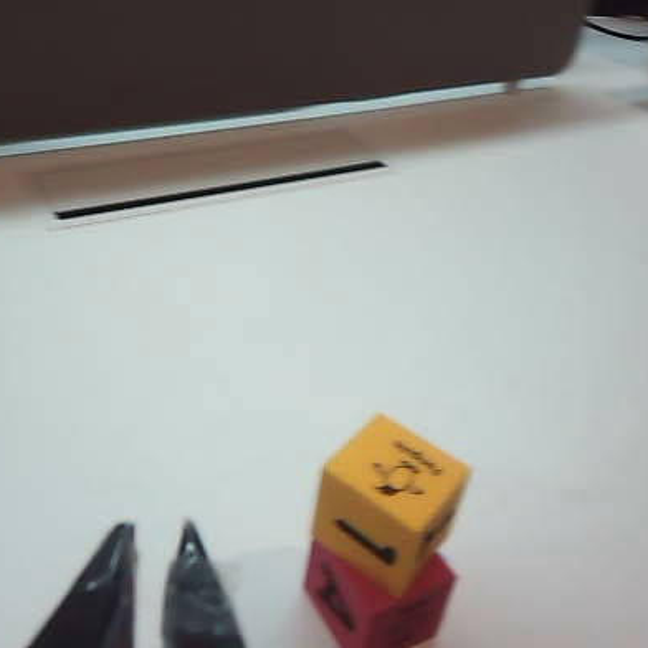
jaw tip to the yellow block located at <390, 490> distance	26.0 centimetres
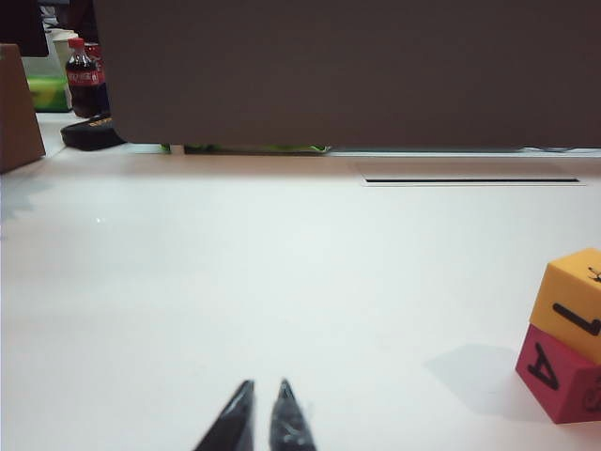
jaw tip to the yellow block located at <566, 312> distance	25.6 centimetres
